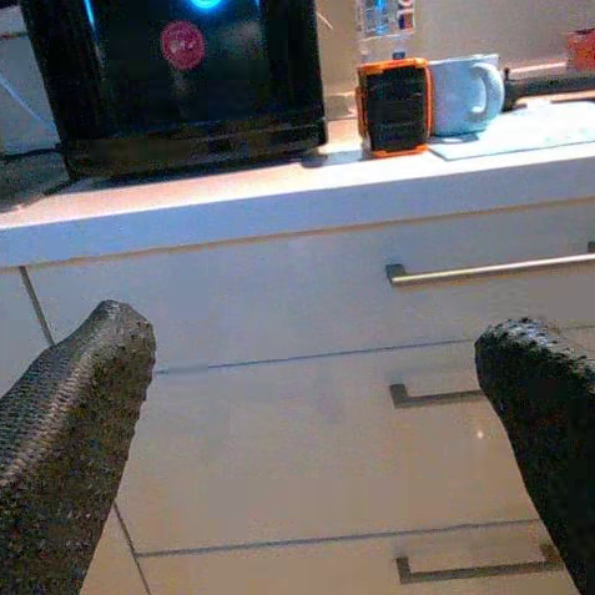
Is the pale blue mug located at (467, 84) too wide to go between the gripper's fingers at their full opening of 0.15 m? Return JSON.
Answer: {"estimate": false}
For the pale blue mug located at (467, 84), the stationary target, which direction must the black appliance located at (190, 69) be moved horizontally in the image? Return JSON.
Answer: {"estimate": "right"}
